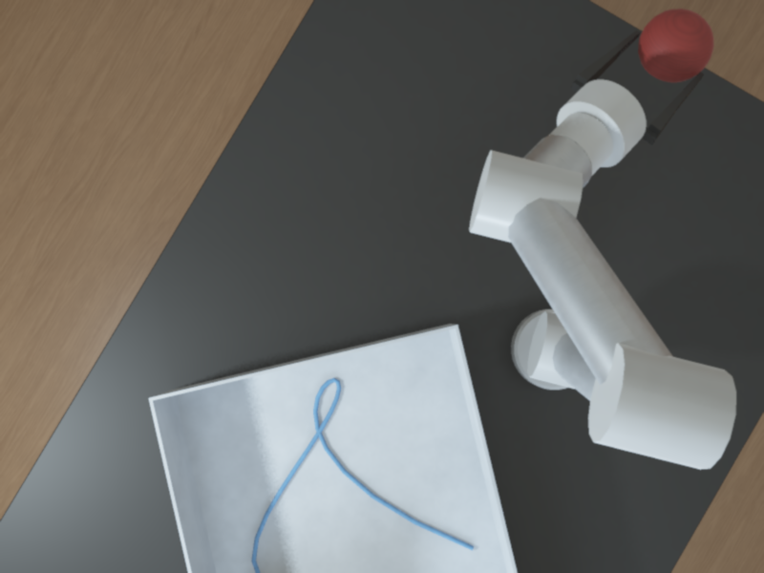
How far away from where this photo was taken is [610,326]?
0.716 metres

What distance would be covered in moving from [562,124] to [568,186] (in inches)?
3.66

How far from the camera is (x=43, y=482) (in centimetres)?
118.7

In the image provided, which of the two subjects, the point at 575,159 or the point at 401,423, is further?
the point at 401,423

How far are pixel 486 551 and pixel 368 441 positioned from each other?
22.4 centimetres

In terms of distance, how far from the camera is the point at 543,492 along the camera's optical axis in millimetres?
1187

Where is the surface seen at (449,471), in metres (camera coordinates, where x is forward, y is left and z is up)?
(1.185, -0.094, -0.257)

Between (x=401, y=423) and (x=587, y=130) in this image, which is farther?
(x=401, y=423)

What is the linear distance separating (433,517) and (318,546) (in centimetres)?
16.4

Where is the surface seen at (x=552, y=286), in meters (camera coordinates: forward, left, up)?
(0.766, -0.153, 0.000)

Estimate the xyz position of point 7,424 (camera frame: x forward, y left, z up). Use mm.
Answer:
(2091, 921, -339)

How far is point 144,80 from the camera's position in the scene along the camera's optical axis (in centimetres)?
211.9

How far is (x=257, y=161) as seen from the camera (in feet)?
3.943

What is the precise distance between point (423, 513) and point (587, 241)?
0.554 meters

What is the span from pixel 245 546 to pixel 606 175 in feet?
2.378

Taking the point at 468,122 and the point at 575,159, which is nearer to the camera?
the point at 575,159

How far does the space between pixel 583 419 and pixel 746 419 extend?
22.8 cm

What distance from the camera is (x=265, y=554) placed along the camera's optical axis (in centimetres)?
118.1

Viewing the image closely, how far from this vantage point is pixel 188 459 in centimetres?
117.5

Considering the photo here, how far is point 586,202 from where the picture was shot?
1.200 m

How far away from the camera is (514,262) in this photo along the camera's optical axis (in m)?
1.197
